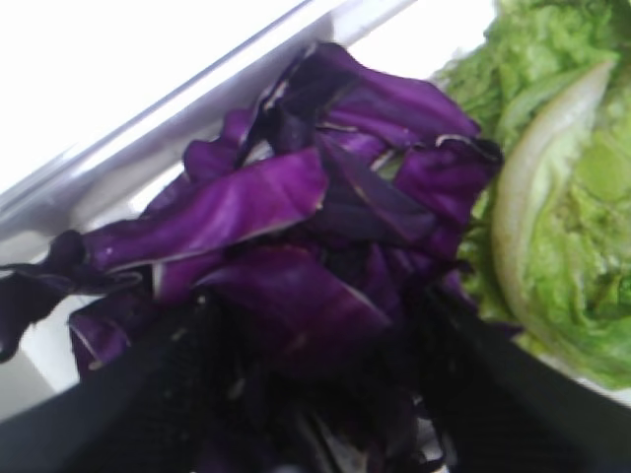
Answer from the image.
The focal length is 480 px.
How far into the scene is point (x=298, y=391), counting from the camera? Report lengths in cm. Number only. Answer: 11.7
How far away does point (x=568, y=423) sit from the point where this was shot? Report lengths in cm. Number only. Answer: 6.2
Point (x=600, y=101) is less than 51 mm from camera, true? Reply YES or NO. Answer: NO.
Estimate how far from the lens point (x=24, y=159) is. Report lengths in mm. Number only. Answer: 134
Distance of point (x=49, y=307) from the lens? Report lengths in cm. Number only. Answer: 12.1
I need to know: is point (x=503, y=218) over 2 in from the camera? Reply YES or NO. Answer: YES.
